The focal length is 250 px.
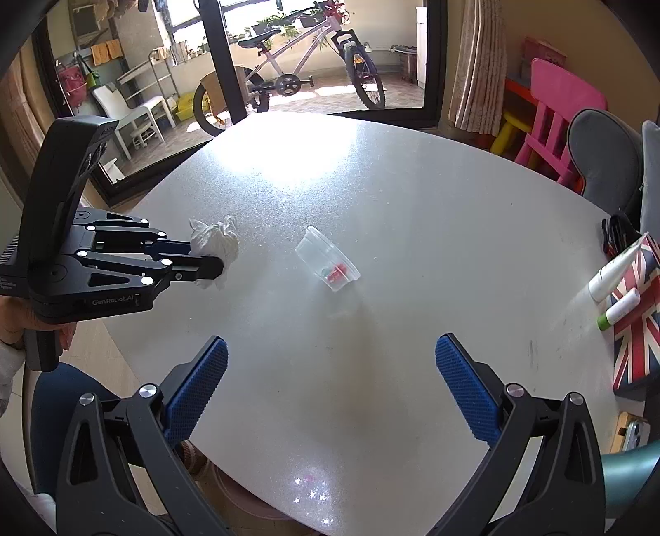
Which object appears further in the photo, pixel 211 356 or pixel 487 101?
pixel 487 101

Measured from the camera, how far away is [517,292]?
0.666 feet

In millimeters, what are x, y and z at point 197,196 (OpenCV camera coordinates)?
(-208, -111, 350)

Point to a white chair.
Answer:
[132,111]

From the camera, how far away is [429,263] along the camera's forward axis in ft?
0.77

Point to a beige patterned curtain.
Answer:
(479,62)

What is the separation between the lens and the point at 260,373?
192 millimetres

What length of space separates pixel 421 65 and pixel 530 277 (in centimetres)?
228.4

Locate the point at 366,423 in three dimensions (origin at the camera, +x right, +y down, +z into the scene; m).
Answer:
(0.026, 0.116, 0.161)

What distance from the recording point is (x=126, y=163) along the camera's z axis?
174.5 centimetres

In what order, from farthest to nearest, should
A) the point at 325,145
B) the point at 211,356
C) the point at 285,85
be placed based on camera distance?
the point at 285,85, the point at 325,145, the point at 211,356

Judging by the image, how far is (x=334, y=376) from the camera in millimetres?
186

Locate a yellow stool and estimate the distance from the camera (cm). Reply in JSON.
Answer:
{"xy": [510, 130], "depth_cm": 89.6}

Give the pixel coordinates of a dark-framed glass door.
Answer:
[314,62]

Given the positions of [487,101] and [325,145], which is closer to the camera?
[325,145]

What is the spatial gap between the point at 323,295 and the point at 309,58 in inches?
62.05

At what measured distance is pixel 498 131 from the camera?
3.137 ft

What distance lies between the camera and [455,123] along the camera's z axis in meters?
1.06

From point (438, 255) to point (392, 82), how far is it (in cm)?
244.5

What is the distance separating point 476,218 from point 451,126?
123.8 centimetres

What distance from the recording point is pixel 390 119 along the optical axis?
1.25 metres
